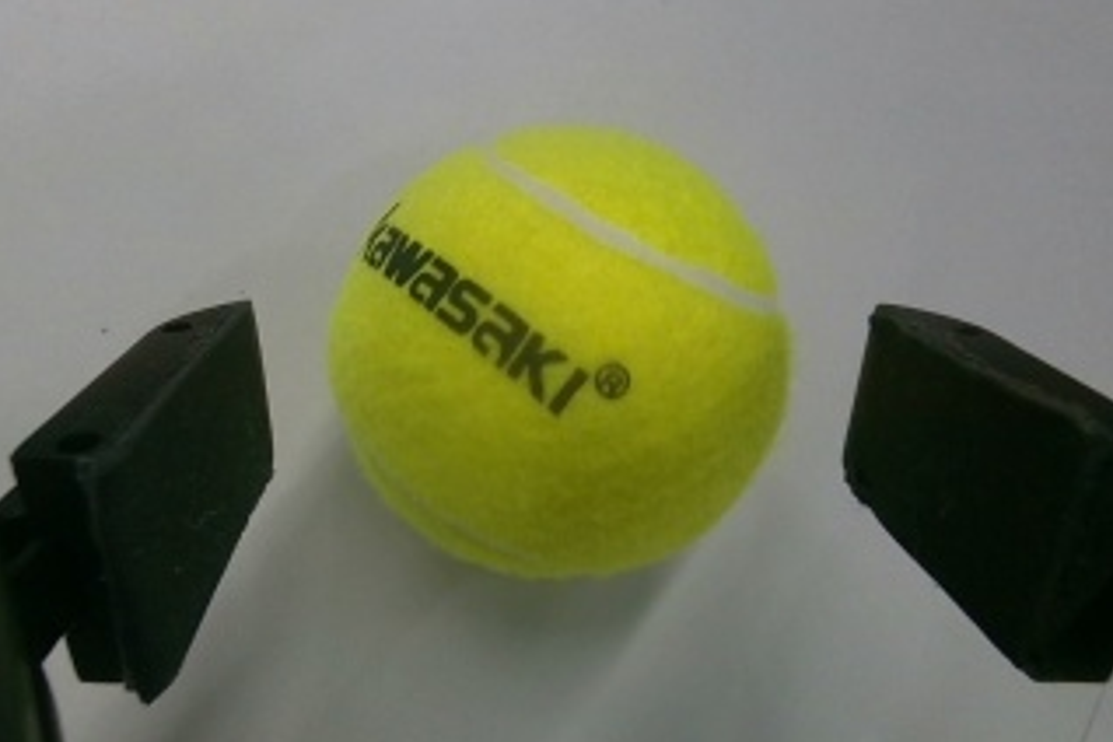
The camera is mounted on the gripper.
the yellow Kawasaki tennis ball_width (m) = 0.06
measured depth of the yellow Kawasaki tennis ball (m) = 0.09
